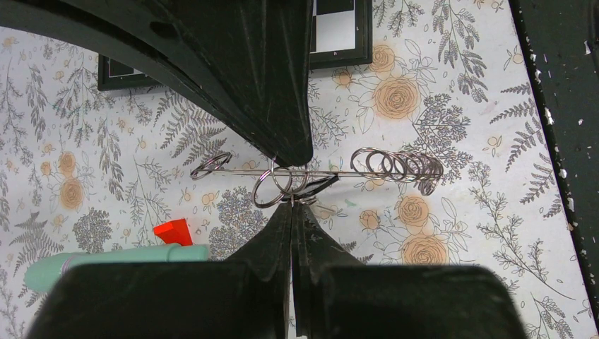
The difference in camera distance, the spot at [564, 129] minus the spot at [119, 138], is -0.126m.
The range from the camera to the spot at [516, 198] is 0.254m.
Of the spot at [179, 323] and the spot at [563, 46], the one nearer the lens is the spot at [179, 323].
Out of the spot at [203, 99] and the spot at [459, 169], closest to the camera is the spot at [203, 99].
